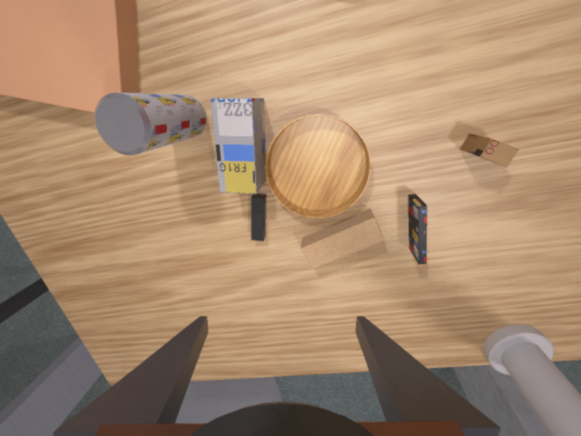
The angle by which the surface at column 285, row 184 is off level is 0 deg.
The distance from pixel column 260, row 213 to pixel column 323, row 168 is 0.107 metres.
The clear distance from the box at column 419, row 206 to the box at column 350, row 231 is 0.038 metres.
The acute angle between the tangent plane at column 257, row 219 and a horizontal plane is 0 deg.
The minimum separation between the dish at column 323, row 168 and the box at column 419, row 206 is 0.062 metres.
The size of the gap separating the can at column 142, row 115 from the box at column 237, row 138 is 0.031 metres.
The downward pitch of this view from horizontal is 66 deg.
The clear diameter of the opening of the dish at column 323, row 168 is 0.128 metres.
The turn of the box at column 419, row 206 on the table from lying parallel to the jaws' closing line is 79 deg.
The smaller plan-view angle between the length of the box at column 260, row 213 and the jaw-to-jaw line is 88 deg.
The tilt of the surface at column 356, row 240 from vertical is 90 deg.
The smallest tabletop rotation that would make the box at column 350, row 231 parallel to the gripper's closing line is 30 deg.
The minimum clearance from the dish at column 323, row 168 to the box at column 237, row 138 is 0.004 metres.
